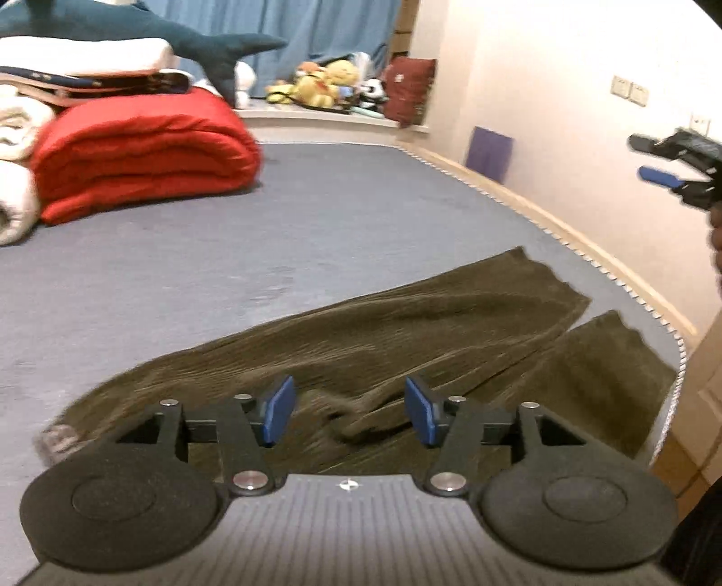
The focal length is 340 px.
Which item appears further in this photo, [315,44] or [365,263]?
[315,44]

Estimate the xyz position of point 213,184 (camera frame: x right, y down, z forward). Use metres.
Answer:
(-0.345, -0.302, 0.765)

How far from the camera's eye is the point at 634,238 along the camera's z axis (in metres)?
1.03

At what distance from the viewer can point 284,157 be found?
116.1cm

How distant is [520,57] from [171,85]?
63.74 inches

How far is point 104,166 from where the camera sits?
582mm

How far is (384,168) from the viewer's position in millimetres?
1225

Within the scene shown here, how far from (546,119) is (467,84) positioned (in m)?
0.53

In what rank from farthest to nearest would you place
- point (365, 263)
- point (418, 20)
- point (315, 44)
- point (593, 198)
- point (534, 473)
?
point (315, 44), point (418, 20), point (593, 198), point (365, 263), point (534, 473)

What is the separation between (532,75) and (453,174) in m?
0.74

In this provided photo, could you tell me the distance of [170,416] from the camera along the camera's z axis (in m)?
0.09

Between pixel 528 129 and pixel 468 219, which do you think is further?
pixel 528 129

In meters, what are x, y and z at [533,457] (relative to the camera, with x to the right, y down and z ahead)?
(0.043, 0.036, 0.064)

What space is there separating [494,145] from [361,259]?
1.23 m

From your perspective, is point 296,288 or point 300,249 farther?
point 300,249

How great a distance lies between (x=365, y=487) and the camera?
0.06 meters

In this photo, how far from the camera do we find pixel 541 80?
118.0 centimetres

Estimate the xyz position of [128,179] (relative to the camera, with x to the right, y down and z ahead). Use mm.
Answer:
(-535, -300, 647)

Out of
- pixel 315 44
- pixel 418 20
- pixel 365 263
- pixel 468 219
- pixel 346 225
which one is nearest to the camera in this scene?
pixel 365 263

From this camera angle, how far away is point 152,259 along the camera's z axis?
0.53 metres

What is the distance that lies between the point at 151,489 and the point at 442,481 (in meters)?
0.06

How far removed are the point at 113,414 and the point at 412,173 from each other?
4.133ft

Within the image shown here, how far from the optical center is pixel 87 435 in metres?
0.24
